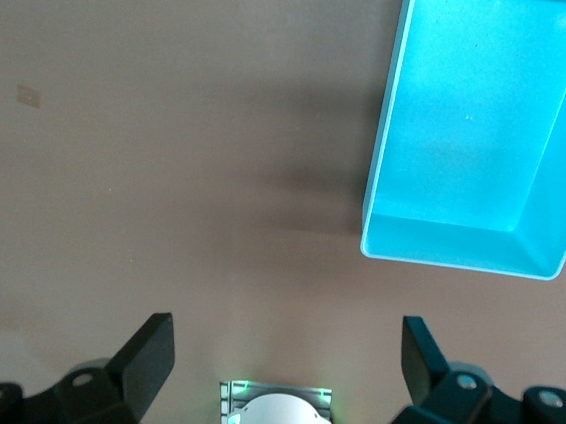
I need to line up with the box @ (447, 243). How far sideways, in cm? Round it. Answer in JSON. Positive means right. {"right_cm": 18}
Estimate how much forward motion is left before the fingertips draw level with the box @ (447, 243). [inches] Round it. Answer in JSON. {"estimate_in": 13}
